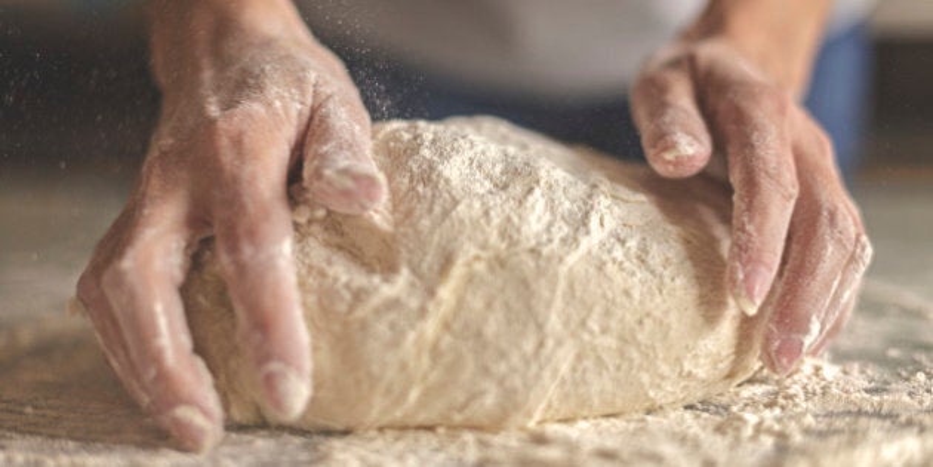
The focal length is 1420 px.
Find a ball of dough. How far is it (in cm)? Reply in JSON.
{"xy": [498, 288], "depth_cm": 57.2}
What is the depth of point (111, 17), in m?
0.690
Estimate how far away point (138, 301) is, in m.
0.546
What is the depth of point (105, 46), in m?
0.688
